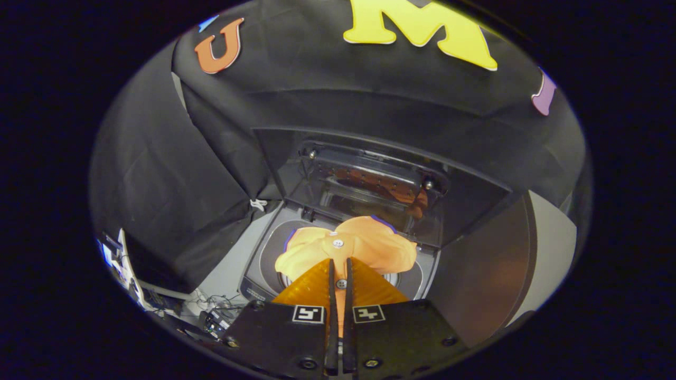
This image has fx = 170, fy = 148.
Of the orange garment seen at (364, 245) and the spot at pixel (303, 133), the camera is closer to the orange garment seen at (364, 245).
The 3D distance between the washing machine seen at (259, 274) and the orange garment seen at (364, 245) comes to 287 millimetres.
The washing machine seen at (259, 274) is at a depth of 288 millimetres.
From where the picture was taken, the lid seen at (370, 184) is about 222 millimetres away.
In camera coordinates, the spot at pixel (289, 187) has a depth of 329 millimetres.
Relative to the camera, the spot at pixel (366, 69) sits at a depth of 316 millimetres.
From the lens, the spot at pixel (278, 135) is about 214 millimetres away.
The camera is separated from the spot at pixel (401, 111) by 413 millimetres.
